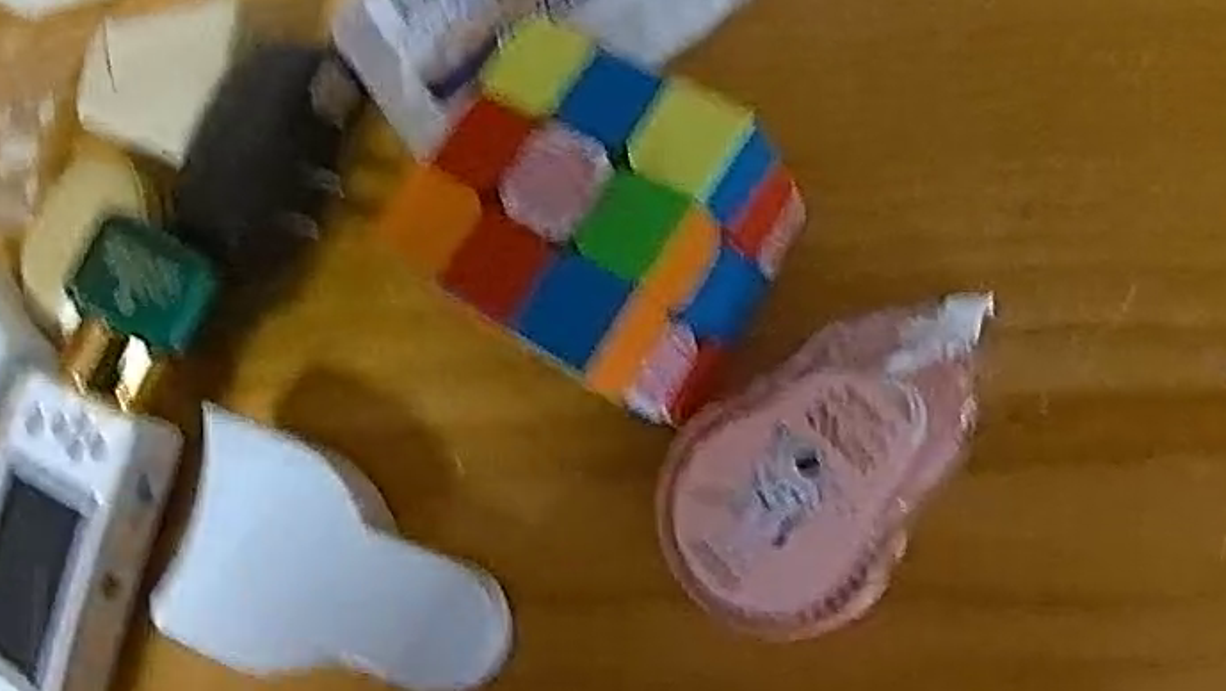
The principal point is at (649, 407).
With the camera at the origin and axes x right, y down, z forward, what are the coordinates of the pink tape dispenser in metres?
(0.026, 0.001, 0.200)
